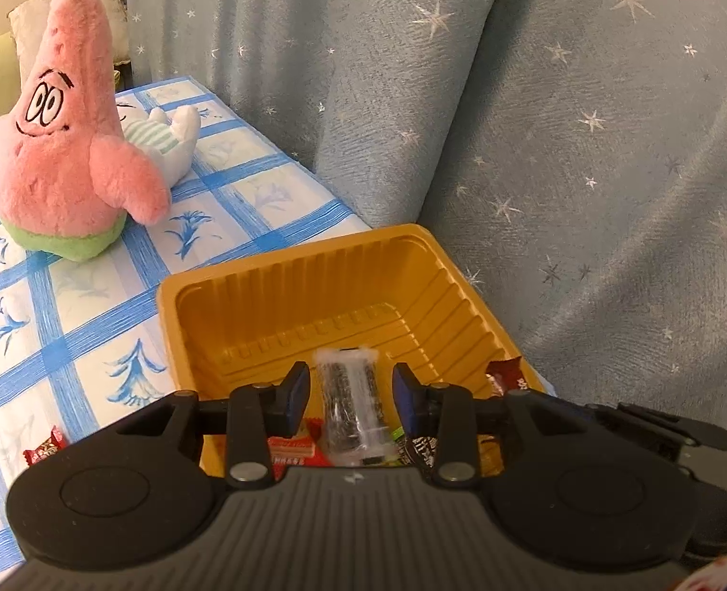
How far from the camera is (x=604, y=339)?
0.284 meters

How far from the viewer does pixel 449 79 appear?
238 millimetres

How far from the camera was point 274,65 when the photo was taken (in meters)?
0.444

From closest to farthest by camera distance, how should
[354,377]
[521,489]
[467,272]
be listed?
[521,489] → [354,377] → [467,272]

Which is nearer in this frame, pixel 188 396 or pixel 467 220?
pixel 188 396

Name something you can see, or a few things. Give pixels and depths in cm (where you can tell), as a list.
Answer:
- yellow tray (287,287): 24.7 cm
- clear packet (351,406)

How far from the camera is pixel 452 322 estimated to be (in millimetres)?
267

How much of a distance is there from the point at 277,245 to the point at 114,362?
18.3 centimetres

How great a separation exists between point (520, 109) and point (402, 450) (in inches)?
11.92

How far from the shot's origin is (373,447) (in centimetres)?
21.3

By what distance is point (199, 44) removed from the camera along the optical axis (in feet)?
1.598

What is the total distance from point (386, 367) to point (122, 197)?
247 millimetres

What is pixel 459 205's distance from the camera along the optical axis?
15.09 inches

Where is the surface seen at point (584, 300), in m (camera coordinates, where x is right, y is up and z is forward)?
(0.199, -0.006, 0.275)

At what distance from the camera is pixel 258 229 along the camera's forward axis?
334mm

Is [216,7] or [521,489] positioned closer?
[521,489]

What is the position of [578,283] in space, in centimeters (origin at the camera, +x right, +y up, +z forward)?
(19.9, 1.0, 28.4)

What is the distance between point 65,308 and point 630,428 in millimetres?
410
